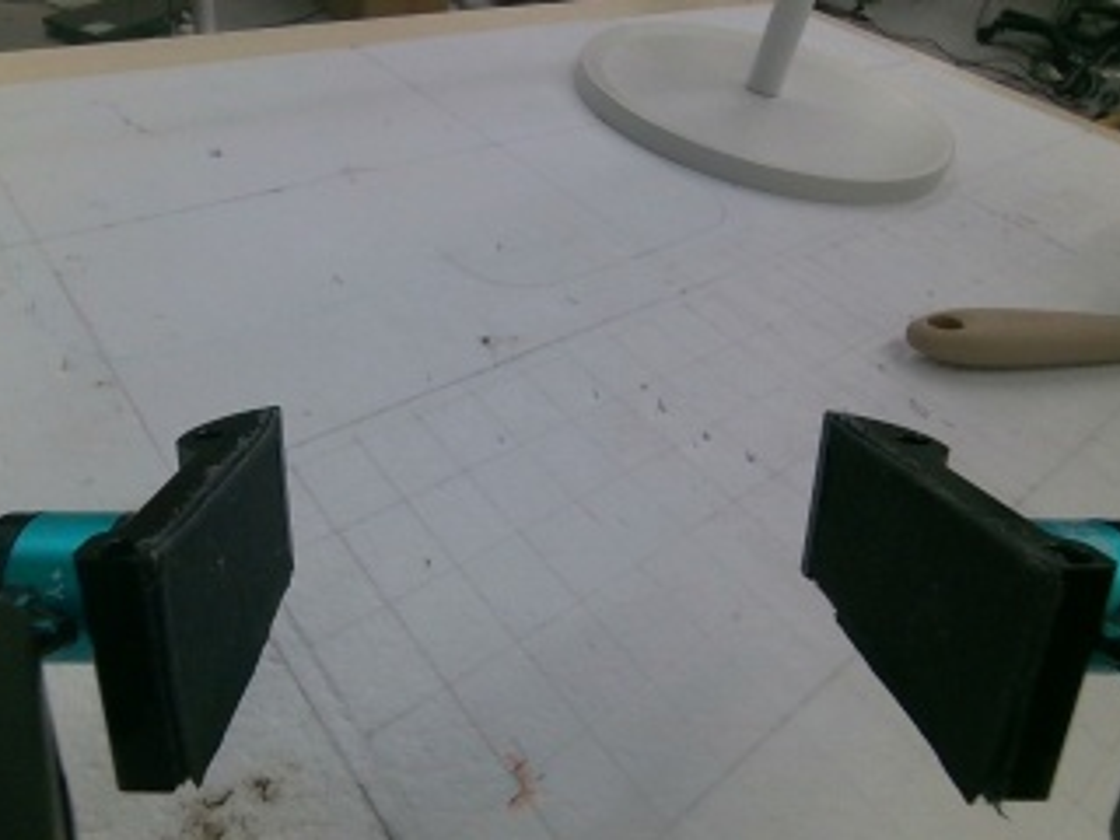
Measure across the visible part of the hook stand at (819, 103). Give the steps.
Physical size ≈ 20.9 cm
Opposite edges: (582, 51), (951, 133)
Size in the image = √((951 - 582)² + (133 - 51)²) = 378 px
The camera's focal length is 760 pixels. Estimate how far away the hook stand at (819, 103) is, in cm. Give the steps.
Depth = focal length × physical size / size in the image = 760 × 20.9 / 378 = 42.0 cm
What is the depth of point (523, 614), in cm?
17.9
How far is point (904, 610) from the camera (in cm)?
8.4
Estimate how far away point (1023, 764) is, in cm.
6.8
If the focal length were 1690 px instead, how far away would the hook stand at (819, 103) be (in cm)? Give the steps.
Depth = focal length × physical size / size in the image = 1690 × 20.9 / 378 = 93.4 cm
